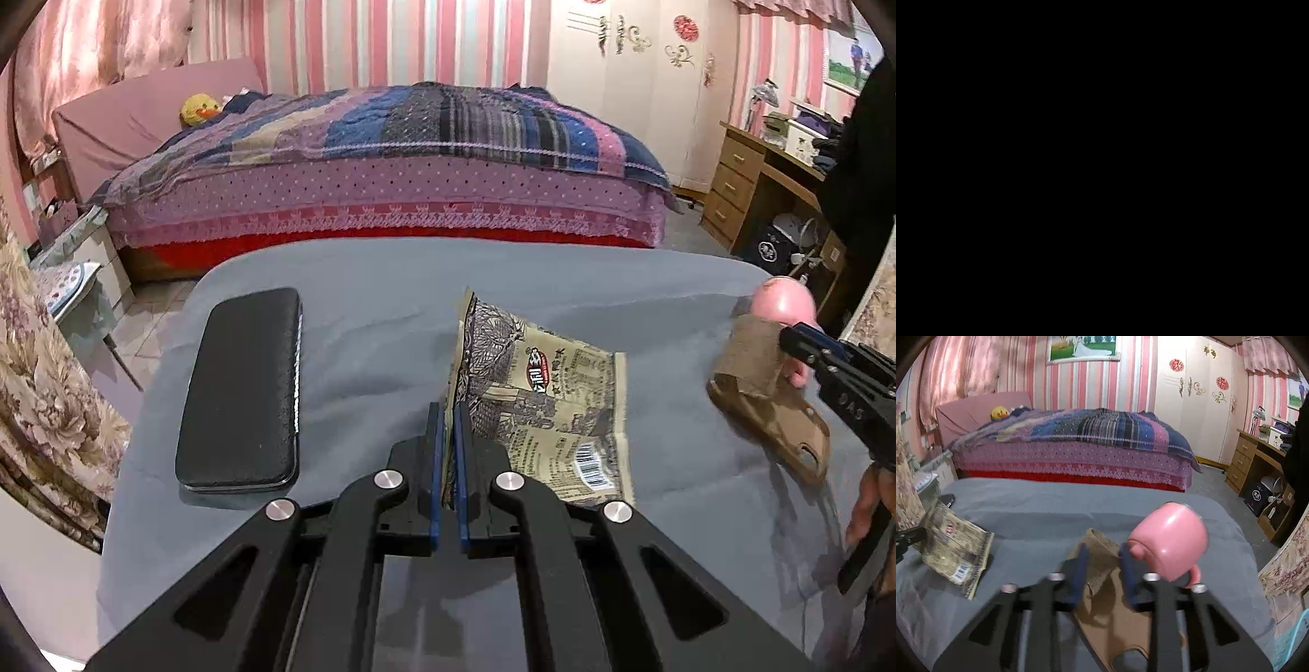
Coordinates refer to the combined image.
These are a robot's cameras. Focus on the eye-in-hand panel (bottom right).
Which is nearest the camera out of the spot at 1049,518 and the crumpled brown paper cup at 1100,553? the crumpled brown paper cup at 1100,553
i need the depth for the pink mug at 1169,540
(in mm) about 131 mm
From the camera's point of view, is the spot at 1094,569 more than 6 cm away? yep
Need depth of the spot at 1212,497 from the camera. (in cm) about 127.5 cm
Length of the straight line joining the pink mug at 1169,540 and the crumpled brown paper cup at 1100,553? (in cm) about 6.3 cm
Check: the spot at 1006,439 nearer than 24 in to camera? nope
